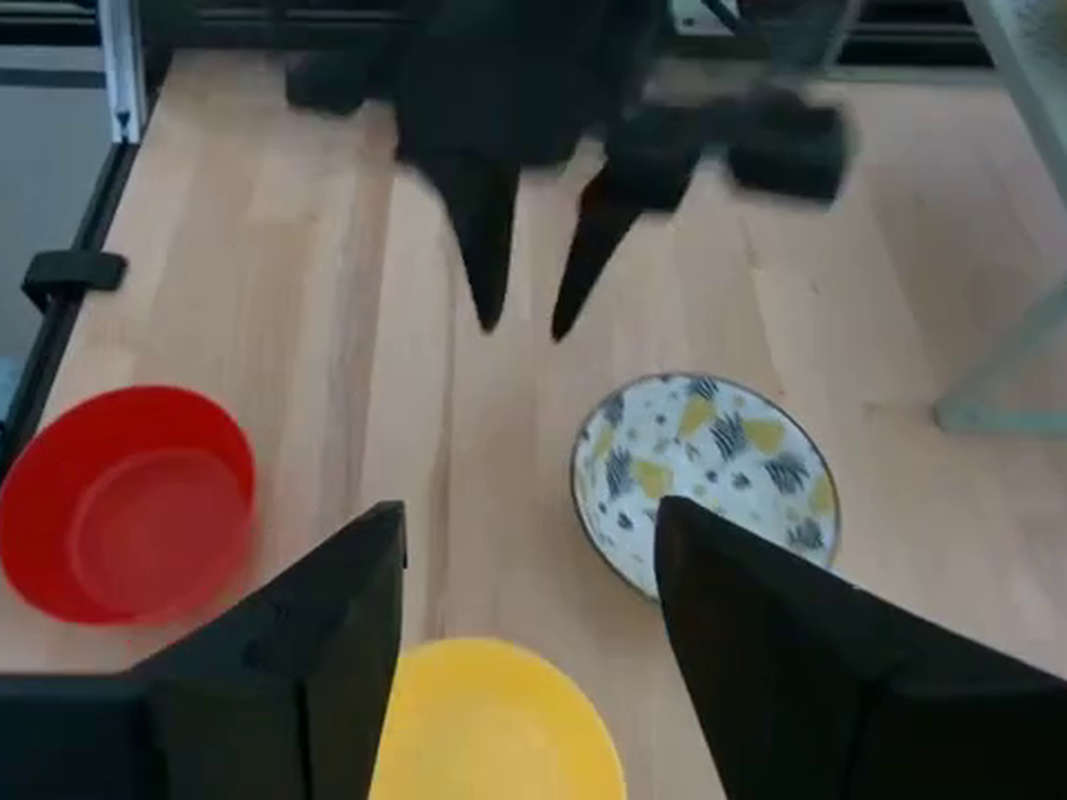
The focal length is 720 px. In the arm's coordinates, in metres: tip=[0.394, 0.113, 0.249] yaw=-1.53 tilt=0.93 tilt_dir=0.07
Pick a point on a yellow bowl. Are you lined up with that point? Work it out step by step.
Yellow bowl: at (492, 730)
Going straight down, the gripper lands at: (498, 747)
Offset right in the picture ≈ -0.003 m
Offset up in the picture ≈ 0.007 m
Picture right, in the arm's axes = (cos(yaw), sin(yaw)) = (cos(-1.53), sin(-1.53)) = (0.041, -0.999)
Picture up, in the arm's axes = (-sin(yaw), cos(yaw)) = (0.999, 0.041)
Move = offset right * picture right + offset up * picture up = -0.003 * (0.041, -0.999) + 0.007 * (0.999, 0.041) = (0.007, 0.003) m
Target = tip + move = (0.394, 0.113) + (0.007, 0.003) = (0.401, 0.116) m
Distance to move = sqrt(0.007^2 + 0.003^2) = 0.008 m
Lined up (within 0.02 m)? 0.008 < 0.02, so yes
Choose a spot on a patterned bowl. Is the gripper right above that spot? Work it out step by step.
Patterned bowl: at (685, 436)
Going straight down, the gripper lands at: (498, 747)
Offset right in the picture ≈ 0.102 m
Offset up in the picture ≈ 0.147 m
Picture right, in the arm's axes = (cos(yaw), sin(yaw)) = (cos(-1.53), sin(-1.53)) = (0.041, -0.999)
Picture up, in the arm's axes = (-sin(yaw), cos(yaw)) = (0.999, 0.041)
Move = offset right * picture right + offset up * picture up = 0.102 * (0.041, -0.999) + 0.147 * (0.999, 0.041) = (0.151, -0.096) m
Target = tip + move = (0.394, 0.113) + (0.151, -0.096) = (0.545, 0.017) m
Distance to move = sqrt(0.151^2 + (-0.096)^2) = 0.179 m
Lined up (within 0.02 m)? 0.179 >= 0.02, so no
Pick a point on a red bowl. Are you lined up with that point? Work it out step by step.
Red bowl: at (123, 523)
Going straight down, the gripper lands at: (498, 747)
Offset right in the picture ≈ -0.192 m
Offset up in the picture ≈ 0.106 m
Picture right, in the arm's axes = (cos(yaw), sin(yaw)) = (cos(-1.53), sin(-1.53)) = (0.041, -0.999)
Picture up, in the arm's axes = (-sin(yaw), cos(yaw)) = (0.999, 0.041)
Move = offset right * picture right + offset up * picture up = -0.192 * (0.041, -0.999) + 0.106 * (0.999, 0.041) = (0.098, 0.196) m
Target = tip + move = (0.394, 0.113) + (0.098, 0.196) = (0.492, 0.309) m
Distance to move = sqrt(0.098^2 + 0.196^2) = 0.219 m
Lined up (within 0.02 m)? 0.219 >= 0.02, so no
